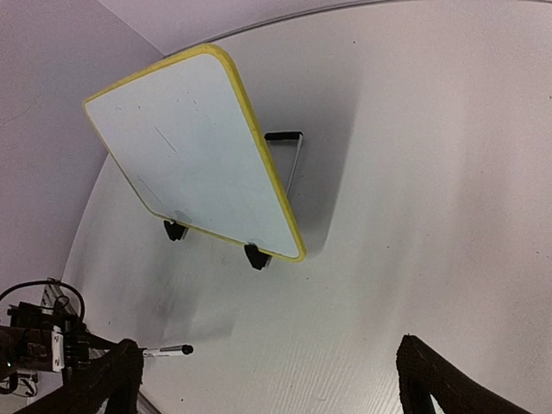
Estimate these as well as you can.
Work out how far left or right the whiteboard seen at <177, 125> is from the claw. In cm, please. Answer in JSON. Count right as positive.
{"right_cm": -8.2}

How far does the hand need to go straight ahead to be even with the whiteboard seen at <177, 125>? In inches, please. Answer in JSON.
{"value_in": 7.4}

